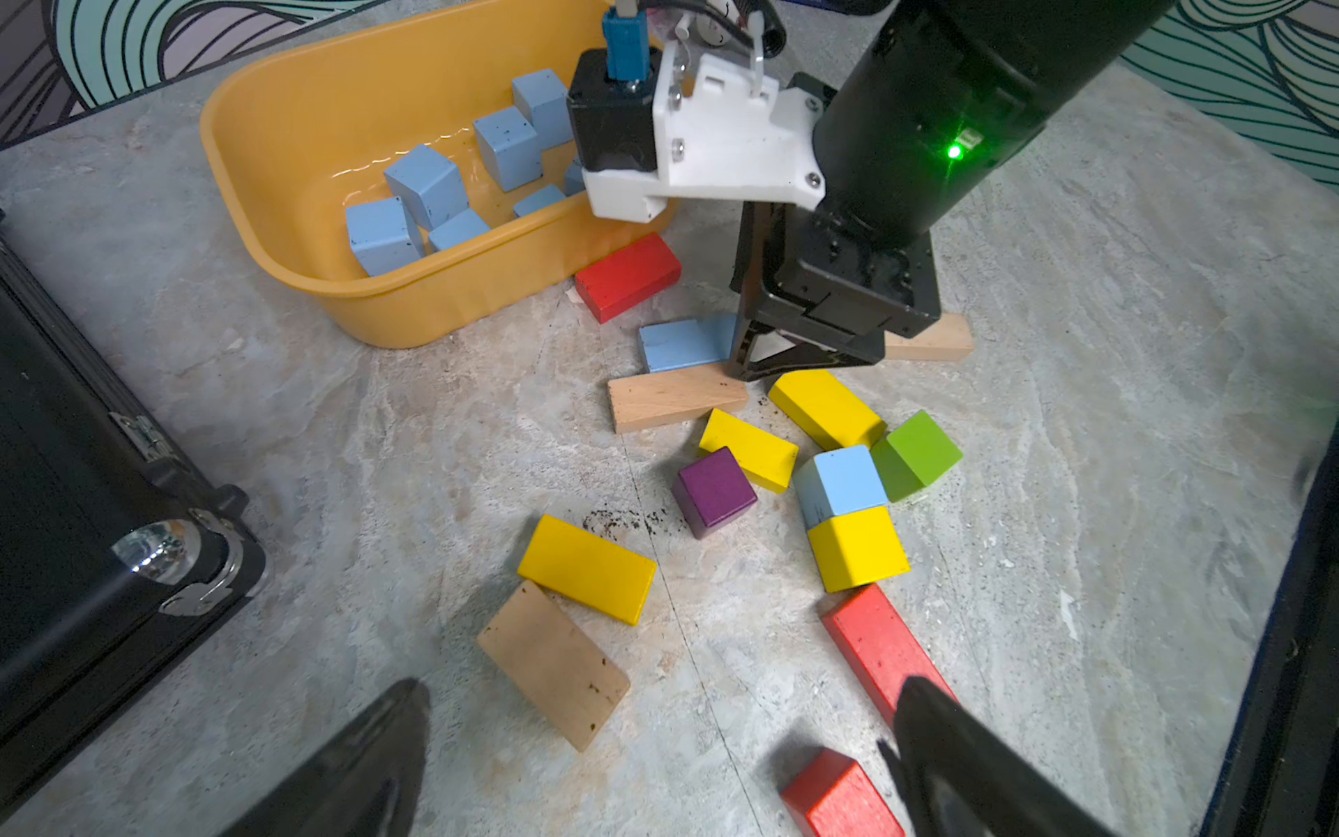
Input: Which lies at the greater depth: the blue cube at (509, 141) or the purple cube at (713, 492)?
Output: The blue cube, I'd say.
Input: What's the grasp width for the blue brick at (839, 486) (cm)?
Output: About 4.0 cm across.
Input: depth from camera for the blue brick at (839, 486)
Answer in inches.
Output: It's 9.0 in away.
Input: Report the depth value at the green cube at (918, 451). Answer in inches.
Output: Roughly 9.4 in from the viewpoint.
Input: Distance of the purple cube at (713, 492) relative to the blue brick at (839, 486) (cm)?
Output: Looks like 6.2 cm.
